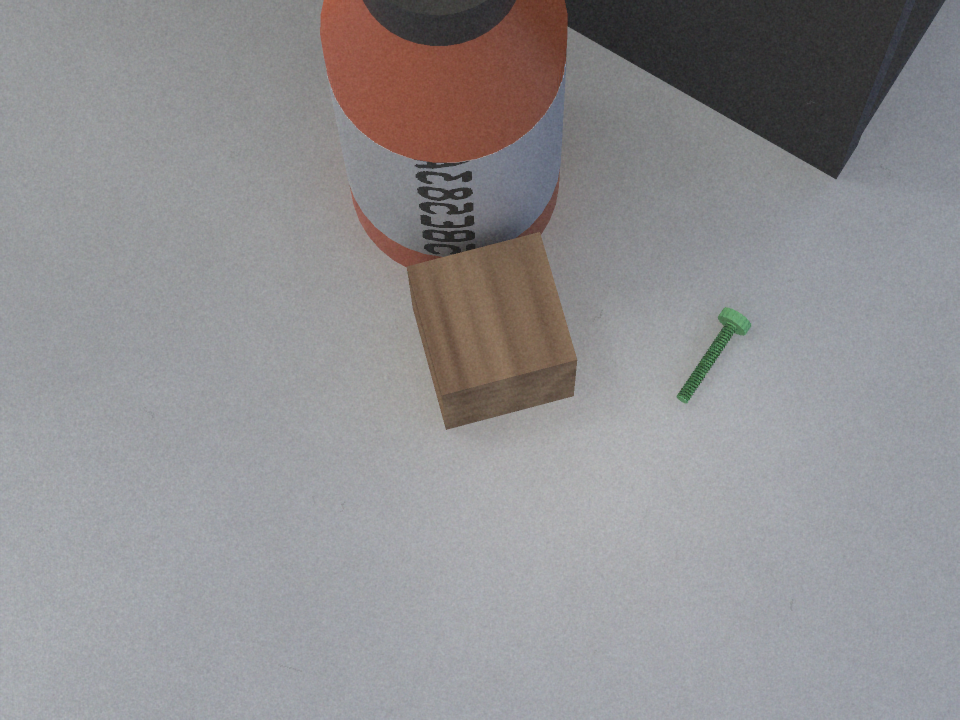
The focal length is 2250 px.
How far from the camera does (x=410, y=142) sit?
0.42m

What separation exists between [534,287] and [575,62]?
7.0 centimetres

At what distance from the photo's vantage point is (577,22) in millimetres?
508

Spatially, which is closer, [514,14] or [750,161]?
[514,14]

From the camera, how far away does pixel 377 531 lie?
1.580ft

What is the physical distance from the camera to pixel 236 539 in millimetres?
482

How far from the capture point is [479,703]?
0.47 meters

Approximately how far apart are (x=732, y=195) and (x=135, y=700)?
0.17 meters

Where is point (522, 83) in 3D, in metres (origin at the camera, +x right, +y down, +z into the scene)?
(0.008, -0.051, 0.414)

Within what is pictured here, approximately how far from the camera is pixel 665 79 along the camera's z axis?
1.666ft

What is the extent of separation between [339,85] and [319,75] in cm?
9.2

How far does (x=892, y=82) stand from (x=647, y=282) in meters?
0.07

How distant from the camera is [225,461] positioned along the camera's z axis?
1.595ft

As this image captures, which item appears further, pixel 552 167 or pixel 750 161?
pixel 750 161

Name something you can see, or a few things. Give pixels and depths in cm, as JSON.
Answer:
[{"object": "bolt", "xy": [730, 328], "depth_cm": 48.8}]

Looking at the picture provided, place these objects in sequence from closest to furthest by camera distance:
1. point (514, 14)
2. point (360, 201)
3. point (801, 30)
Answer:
point (514, 14), point (801, 30), point (360, 201)

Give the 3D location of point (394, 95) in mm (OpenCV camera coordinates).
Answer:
(-16, -48, 411)

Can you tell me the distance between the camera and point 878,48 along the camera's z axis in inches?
17.15
